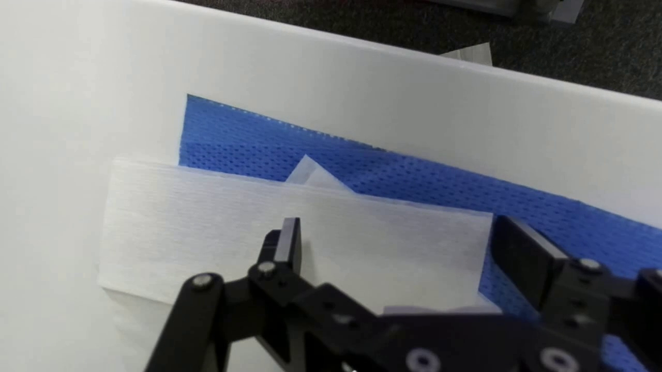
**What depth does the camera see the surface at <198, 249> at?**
Around 0.190 m

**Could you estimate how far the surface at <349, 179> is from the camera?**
Around 0.172 m

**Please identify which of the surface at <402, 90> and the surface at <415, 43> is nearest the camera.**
The surface at <402, 90>

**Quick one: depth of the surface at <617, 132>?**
Around 0.139 m

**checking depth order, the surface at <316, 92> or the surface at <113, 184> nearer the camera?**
The surface at <316, 92>

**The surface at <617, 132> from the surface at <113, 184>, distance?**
Around 0.242 m

